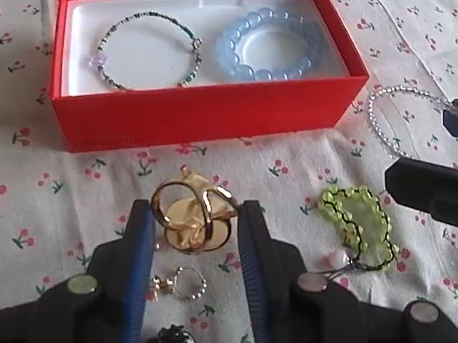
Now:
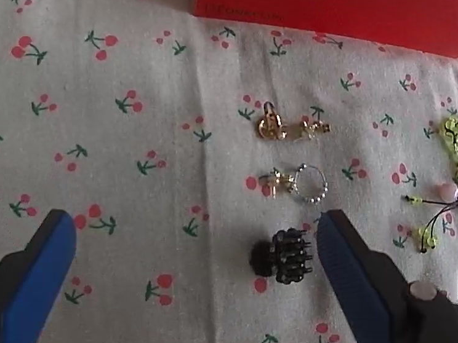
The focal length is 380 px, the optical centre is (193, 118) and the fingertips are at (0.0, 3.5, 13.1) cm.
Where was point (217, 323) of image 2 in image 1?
out of view
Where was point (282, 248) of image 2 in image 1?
[166, 341]
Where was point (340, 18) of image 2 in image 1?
[195, 128]
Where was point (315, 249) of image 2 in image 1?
[202, 336]
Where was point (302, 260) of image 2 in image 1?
out of view
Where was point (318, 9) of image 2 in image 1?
[172, 127]
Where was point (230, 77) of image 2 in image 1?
[105, 203]
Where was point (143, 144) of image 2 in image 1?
[38, 272]
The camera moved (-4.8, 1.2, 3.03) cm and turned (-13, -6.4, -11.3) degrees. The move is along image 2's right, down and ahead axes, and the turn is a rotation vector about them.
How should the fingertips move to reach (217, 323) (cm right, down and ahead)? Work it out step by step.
Same point in image 1: out of view, so can't triangulate
Depth ≈ 14.2 cm
Right of the camera ≈ 1.0 cm
Down from the camera ≈ 8.6 cm
From the fingertips = (right, down, depth) - fingertips = (1.0, 8.6, 14.2) - (0.0, 3.5, 13.1) = (1.0, 5.1, 1.1) cm
Between the fingers? no
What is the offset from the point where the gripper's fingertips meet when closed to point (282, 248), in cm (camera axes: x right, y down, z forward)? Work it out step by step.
Same point in image 1: (166, 341)
Lens distortion: too large to triangulate
Depth ≈ 14.4 cm
Right of the camera ≈ 3.6 cm
Down from the camera ≈ 5.3 cm
From the fingertips = (right, down, depth) - fingertips = (3.6, 5.3, 14.4) - (0.0, 3.5, 13.1) = (3.6, 1.8, 1.3) cm
Between the fingers? no
